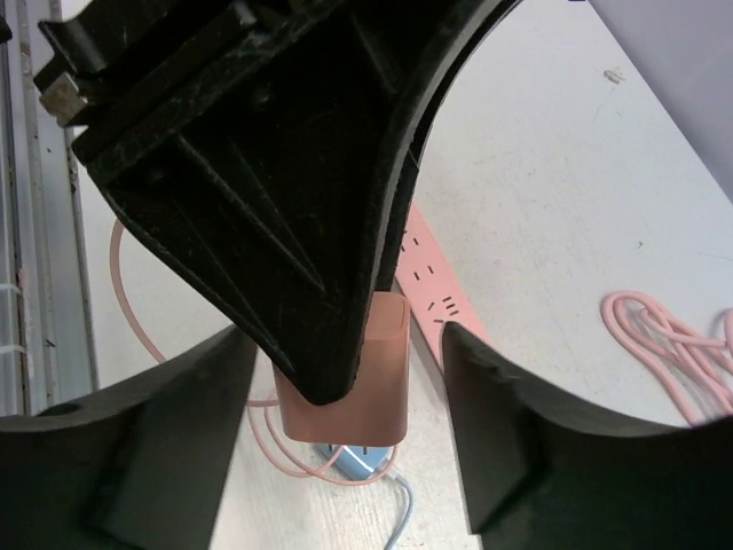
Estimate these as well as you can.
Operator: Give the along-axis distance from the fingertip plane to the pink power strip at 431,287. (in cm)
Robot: 15.0 centimeters in the pointing direction.
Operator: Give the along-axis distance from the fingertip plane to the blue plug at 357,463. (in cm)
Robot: 1.5 centimeters in the pointing direction.
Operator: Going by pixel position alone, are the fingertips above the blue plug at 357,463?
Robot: Yes.
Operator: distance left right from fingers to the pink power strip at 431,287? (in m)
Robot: Roughly 0.058 meters right for the pink power strip at 431,287.
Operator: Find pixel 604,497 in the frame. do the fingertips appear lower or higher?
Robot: In the frame, the fingertips appear higher than pixel 604,497.
